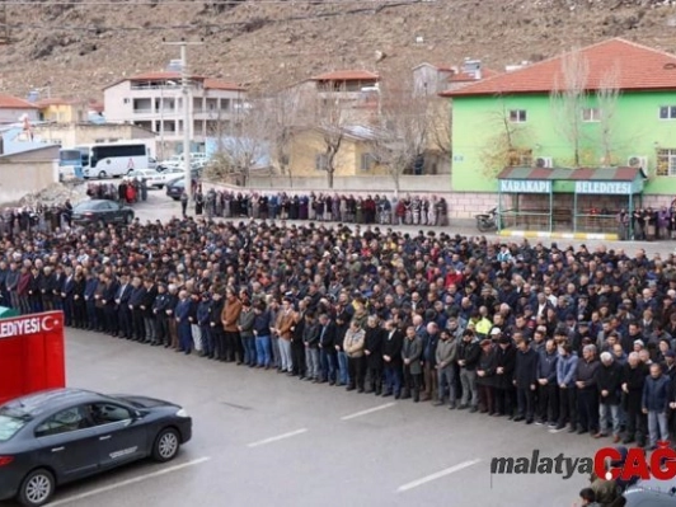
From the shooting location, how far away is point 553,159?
40619 millimetres

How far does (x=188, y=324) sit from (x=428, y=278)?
525 centimetres

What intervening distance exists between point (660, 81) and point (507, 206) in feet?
24.9

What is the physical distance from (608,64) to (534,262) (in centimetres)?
1967

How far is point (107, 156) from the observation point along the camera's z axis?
59.8 meters

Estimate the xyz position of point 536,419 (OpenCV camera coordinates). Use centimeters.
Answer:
(305, 255, 1509)

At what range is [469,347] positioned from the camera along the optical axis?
1550 cm

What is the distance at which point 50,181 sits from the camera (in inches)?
1870

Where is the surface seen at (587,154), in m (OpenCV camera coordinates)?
(9.98, -3.97, 39.46)

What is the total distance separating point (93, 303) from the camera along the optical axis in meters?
21.8

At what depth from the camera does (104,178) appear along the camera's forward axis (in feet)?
195

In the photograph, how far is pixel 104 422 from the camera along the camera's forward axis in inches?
495

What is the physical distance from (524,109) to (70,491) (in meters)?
31.9

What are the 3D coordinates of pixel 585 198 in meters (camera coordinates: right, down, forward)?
(9.09, -2.01, 36.28)

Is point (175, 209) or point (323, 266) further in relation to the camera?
point (175, 209)

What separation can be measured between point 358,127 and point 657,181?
21.7 metres

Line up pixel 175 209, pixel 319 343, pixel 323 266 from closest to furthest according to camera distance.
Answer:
pixel 319 343 → pixel 323 266 → pixel 175 209

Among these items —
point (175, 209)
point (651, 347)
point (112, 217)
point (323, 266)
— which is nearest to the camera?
point (651, 347)

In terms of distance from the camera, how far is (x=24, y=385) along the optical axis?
1508cm

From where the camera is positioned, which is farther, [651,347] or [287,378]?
[287,378]

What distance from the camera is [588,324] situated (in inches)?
638

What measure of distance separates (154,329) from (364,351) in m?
5.88
